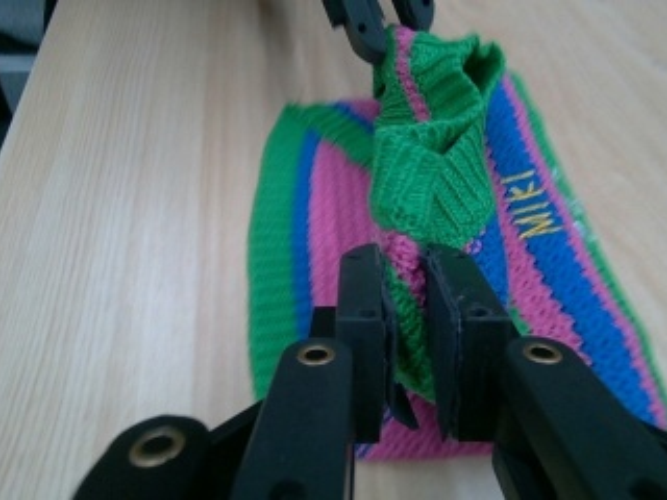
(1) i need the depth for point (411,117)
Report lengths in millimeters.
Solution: 149 mm
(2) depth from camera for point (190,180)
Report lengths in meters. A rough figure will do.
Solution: 0.20 m
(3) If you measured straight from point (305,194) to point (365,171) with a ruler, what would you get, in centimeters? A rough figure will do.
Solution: 3 cm
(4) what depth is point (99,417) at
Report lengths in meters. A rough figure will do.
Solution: 0.14 m
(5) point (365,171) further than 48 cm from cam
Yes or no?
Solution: no
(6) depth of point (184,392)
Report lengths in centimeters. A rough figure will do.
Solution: 15 cm
